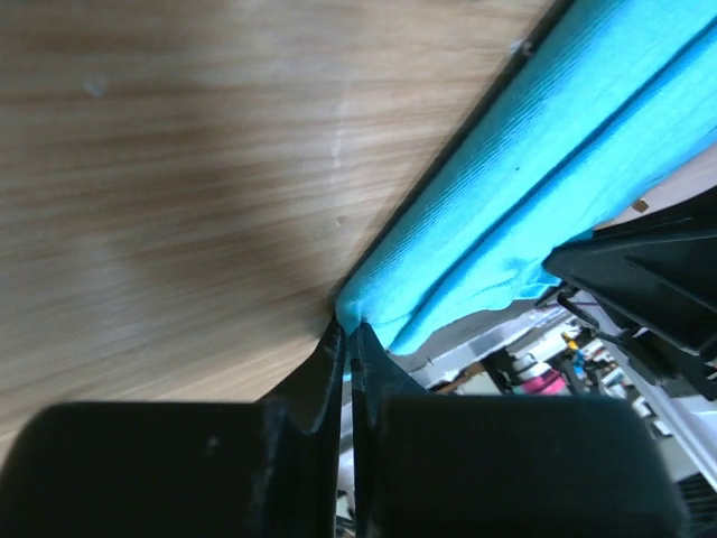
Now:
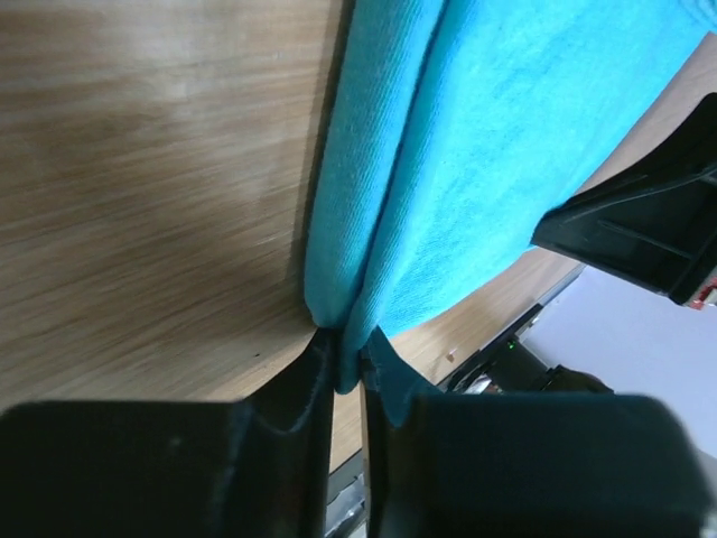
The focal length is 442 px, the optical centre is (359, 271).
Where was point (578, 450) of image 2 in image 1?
on the gripper
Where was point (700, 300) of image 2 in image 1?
out of view
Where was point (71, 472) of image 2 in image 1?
on the gripper
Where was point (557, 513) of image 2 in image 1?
on the gripper
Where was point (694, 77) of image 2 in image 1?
out of view
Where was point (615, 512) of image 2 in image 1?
on the gripper
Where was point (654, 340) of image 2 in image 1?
out of view
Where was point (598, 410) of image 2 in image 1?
on the gripper
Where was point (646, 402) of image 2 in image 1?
on the gripper
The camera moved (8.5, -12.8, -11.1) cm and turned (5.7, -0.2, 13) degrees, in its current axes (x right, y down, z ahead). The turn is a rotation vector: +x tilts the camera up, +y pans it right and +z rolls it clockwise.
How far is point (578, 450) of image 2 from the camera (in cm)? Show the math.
Match in image 1: it moves with the camera, so can't triangulate
Estimated depth ≈ 3.2 cm
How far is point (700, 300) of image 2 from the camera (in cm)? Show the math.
Match in image 1: out of view, so can't triangulate
Estimated depth ≈ 22.2 cm
